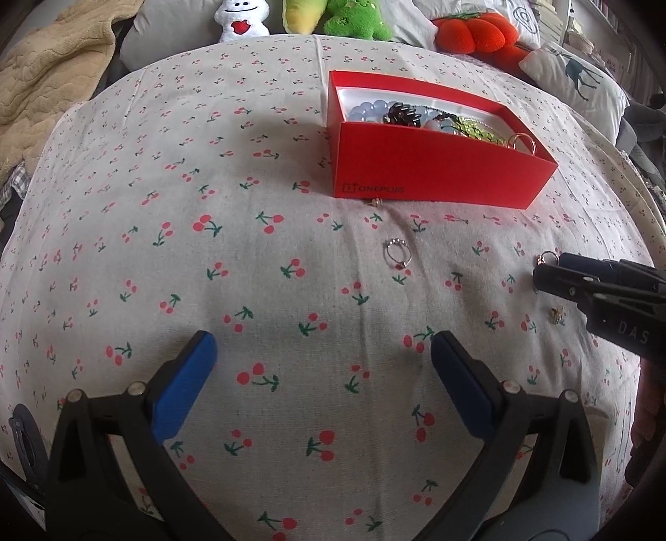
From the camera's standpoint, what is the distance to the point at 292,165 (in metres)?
0.17

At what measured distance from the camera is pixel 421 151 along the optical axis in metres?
0.13

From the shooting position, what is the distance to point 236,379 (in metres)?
0.10

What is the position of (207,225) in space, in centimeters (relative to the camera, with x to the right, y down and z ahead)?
(-6.6, -2.1, 13.8)

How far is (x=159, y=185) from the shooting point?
159 mm

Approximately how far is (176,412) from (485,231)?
19.4 centimetres

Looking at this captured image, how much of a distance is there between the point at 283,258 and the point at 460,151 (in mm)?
122

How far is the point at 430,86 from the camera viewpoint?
6.58 inches

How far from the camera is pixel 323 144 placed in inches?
7.47

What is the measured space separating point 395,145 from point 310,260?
0.260ft

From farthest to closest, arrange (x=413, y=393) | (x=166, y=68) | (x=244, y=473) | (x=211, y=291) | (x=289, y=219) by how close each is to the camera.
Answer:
(x=166, y=68) > (x=289, y=219) > (x=211, y=291) > (x=413, y=393) > (x=244, y=473)

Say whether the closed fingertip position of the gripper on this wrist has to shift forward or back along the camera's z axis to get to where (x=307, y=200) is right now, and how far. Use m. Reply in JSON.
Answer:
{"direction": "forward", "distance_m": 0.024}

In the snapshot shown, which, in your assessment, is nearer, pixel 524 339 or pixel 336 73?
pixel 524 339

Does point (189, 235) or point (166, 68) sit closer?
point (189, 235)

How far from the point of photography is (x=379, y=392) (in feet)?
0.32

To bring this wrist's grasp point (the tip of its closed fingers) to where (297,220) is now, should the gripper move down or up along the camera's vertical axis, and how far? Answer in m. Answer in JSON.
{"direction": "up", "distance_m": 0.058}

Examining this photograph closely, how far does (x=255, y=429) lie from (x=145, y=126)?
322 mm

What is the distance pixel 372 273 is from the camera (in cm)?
13.0

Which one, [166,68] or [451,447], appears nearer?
[451,447]

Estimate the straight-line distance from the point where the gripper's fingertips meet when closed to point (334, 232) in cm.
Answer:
5.3

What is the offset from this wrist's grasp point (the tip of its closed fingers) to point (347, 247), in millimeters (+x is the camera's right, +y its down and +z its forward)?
(14, -42, 6)

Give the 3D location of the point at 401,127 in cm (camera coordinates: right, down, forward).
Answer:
(4.2, -7.1, 11.8)

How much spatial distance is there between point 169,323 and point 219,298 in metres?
0.03

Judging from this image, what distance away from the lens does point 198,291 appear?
0.387ft

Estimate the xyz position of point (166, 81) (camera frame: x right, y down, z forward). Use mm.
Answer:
(-235, -273, 261)

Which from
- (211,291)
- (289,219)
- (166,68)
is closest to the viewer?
(211,291)

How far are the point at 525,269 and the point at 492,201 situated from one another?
0.06m
